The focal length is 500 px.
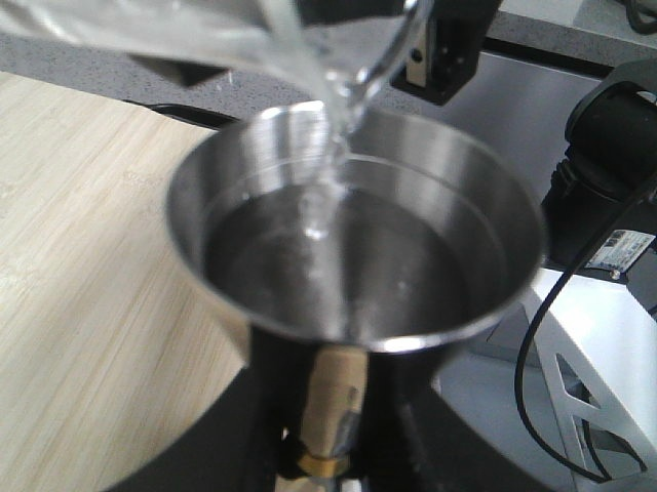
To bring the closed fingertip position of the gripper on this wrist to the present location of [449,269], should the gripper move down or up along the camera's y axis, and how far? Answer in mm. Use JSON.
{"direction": "up", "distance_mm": 23}

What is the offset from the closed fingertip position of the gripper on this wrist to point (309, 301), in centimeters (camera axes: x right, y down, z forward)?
(-0.4, -1.5, 0.3)

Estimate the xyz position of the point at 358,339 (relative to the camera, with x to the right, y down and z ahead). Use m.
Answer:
(0.007, 0.025, 0.113)

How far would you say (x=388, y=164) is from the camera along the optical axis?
0.381ft

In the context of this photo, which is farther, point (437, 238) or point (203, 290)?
point (437, 238)

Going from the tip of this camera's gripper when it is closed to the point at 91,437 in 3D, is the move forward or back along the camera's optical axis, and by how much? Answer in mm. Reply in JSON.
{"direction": "forward", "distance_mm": 69}

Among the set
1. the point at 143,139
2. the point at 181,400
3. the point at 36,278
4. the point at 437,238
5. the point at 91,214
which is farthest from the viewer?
the point at 143,139

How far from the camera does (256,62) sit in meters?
0.074

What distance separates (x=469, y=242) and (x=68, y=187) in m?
0.228

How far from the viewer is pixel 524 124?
2.829 ft

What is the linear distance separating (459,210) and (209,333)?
0.491ft

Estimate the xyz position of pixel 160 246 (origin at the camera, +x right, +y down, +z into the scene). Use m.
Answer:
(-0.084, 0.011, 0.254)

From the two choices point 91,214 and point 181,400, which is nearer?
point 181,400

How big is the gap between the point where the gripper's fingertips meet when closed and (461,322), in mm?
32

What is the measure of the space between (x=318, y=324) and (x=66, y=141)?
0.238 m

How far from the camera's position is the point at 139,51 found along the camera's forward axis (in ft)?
0.236

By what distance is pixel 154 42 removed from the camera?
0.231 feet

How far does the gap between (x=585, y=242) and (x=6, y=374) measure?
1.318 ft

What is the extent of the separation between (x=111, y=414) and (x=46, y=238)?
0.095m

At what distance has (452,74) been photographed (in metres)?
0.135

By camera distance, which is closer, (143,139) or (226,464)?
(226,464)

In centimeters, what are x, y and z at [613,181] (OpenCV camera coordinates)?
(21.6, -3.3, 38.9)

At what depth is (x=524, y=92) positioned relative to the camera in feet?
2.709

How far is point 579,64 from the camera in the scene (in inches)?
31.26

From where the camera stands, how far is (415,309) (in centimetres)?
11.7

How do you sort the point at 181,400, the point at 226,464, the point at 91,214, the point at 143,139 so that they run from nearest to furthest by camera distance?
the point at 226,464 → the point at 181,400 → the point at 91,214 → the point at 143,139

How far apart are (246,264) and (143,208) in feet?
0.562
